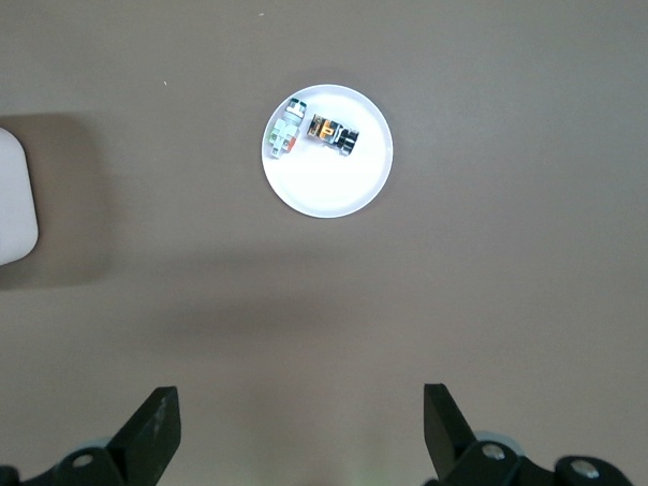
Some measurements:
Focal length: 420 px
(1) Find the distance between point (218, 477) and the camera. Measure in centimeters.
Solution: Its depth is about 68.0 centimeters.
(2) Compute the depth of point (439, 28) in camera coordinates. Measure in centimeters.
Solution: Roughly 56.7 centimeters.
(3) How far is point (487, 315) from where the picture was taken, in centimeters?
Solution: That's 62.4 centimeters.
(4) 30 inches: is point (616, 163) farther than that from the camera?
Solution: No.
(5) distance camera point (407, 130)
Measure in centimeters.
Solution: I'd say 58.9 centimeters.
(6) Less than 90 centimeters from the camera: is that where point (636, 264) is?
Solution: Yes.
